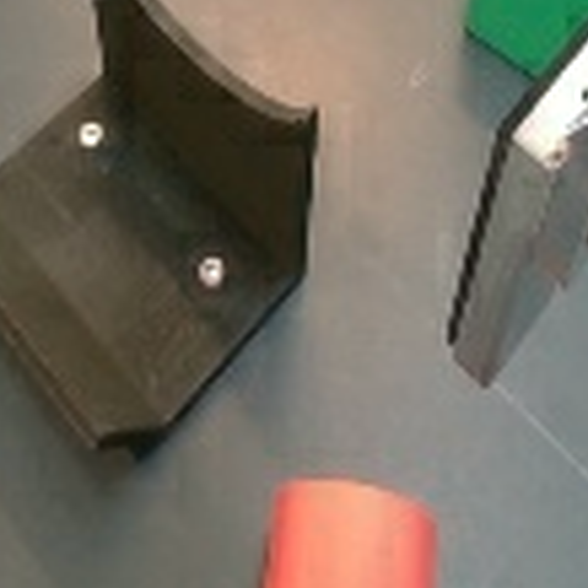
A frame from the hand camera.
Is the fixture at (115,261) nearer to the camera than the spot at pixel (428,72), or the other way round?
fixture at (115,261)
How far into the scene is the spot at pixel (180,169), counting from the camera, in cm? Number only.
35.7
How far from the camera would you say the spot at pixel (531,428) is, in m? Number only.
0.323
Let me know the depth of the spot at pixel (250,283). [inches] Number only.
13.2
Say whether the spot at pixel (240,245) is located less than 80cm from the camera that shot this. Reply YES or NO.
YES
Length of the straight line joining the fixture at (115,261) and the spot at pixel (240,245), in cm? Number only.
5.0
